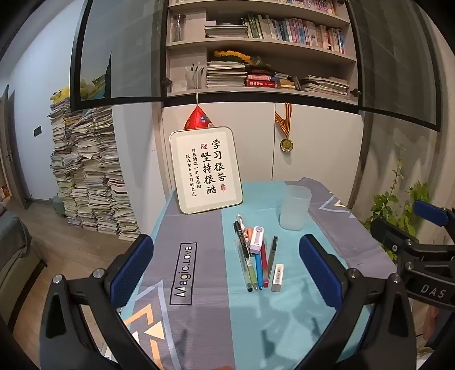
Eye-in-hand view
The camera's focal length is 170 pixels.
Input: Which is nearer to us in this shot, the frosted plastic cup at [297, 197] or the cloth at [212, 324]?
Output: The cloth is nearer.
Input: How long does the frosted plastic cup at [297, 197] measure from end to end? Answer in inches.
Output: Roughly 4.5in at its longest.
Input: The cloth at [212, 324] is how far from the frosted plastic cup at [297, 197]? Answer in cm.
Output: Estimated: 31.5cm.
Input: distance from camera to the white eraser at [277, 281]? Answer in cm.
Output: About 26.7cm.
